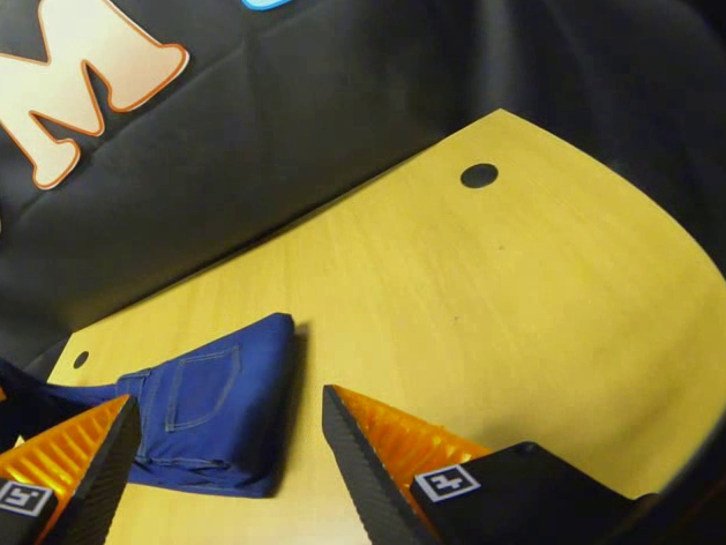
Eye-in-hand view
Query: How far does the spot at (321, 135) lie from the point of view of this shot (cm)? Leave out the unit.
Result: 54.8
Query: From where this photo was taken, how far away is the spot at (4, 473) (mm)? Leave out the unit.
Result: 53
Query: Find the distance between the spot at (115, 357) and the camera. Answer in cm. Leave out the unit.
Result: 58.6
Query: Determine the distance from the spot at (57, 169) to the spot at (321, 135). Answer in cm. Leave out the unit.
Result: 46.4
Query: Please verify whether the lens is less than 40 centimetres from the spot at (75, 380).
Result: no
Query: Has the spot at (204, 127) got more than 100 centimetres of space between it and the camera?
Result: no
